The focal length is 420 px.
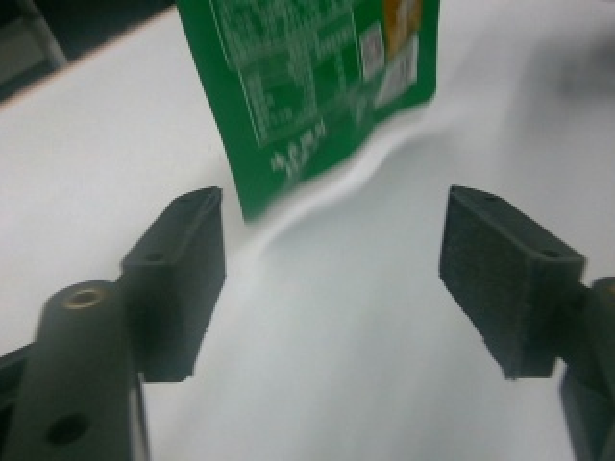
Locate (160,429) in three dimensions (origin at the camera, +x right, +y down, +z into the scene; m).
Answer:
(-0.061, 0.082, 0.171)

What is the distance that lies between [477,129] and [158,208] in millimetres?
221

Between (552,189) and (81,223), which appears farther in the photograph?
(81,223)

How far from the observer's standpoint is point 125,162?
310 millimetres

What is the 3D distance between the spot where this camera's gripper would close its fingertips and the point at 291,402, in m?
0.10

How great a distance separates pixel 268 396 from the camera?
176mm

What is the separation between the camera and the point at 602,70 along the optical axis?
1.054 ft

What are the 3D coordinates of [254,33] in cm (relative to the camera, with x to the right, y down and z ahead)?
(-2.3, -8.5, 17.9)

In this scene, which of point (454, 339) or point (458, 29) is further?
point (458, 29)

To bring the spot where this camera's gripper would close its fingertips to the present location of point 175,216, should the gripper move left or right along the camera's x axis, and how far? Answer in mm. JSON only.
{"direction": "left", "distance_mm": 34}

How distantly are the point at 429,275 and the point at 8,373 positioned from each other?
17.9cm

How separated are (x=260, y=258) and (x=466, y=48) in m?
0.28

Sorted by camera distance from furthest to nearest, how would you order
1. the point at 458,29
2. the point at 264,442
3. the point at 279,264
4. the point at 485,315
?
the point at 458,29
the point at 279,264
the point at 264,442
the point at 485,315

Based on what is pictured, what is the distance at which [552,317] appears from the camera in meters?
0.08

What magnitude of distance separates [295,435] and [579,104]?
29.1cm

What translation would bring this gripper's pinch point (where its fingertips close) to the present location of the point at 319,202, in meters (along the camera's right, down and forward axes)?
(0.003, -0.012, 0.147)

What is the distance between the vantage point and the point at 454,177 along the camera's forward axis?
0.26 metres

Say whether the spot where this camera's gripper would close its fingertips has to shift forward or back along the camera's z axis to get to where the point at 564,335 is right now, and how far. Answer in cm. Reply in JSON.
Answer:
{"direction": "back", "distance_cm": 3.0}

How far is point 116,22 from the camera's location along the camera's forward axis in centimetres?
226.4

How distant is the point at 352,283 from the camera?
0.21 metres

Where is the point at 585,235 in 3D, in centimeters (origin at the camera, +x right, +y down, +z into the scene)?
(14.4, 0.3, 21.5)

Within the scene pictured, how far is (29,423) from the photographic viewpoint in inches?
2.00

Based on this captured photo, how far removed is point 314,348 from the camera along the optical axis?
0.620ft

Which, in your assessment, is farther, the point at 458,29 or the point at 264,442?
the point at 458,29

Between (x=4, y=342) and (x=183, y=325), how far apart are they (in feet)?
0.62

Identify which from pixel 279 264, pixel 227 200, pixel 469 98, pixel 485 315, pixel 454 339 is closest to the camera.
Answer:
pixel 485 315

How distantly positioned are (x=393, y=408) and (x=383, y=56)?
181mm
